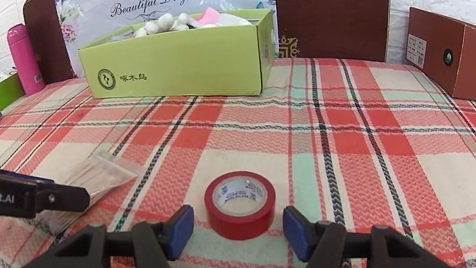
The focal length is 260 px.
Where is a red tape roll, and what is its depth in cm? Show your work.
Pixel: (239, 199)
Opposite edges: (205, 205), (274, 205)
Size in the image = 274 - 205 = 69 px
True size ≈ 4.2 cm
Depth = focal length * true size / size in the image = 260 * 4.2 / 69 = 15.8 cm
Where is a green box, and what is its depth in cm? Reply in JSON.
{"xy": [219, 60], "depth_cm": 29.3}
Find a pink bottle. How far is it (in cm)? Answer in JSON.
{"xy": [30, 76], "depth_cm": 48.9}
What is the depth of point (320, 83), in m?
0.33
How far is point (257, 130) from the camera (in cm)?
25.7
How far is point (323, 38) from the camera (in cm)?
41.4
